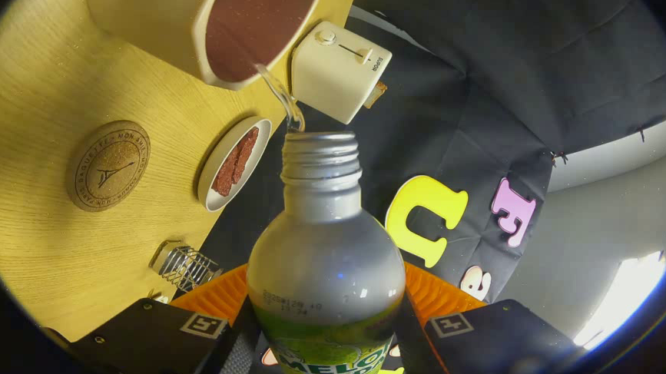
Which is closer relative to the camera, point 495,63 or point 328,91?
point 328,91

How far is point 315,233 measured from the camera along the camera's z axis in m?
0.087

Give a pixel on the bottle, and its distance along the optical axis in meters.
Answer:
(326,274), 0.080 meters

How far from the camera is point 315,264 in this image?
0.267 feet

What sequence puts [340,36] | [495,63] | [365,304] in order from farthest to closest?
1. [495,63]
2. [340,36]
3. [365,304]

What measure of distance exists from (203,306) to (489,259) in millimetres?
1113

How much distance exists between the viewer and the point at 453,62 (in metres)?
0.848

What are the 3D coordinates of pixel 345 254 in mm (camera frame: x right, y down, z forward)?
(4, 27, 84)

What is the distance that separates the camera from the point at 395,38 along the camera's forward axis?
2.723 feet

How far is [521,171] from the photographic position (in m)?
0.932

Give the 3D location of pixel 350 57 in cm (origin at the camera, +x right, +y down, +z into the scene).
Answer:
(3.1, -24.2, 36.0)

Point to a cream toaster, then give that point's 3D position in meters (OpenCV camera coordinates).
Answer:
(337, 71), at (0.009, -0.211, 0.361)

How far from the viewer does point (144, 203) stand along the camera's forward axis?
0.230 meters

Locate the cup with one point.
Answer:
[196,5]

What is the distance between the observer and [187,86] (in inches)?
7.54

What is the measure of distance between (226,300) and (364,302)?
58mm

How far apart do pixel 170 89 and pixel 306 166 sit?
17.9cm

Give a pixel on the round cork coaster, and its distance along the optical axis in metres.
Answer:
(108, 165), 0.139 metres

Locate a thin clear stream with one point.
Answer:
(283, 97)

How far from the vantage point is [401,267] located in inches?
3.85

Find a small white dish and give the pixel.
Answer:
(233, 163)

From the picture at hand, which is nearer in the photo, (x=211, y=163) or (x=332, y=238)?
(x=332, y=238)

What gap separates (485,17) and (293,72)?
2.515ft
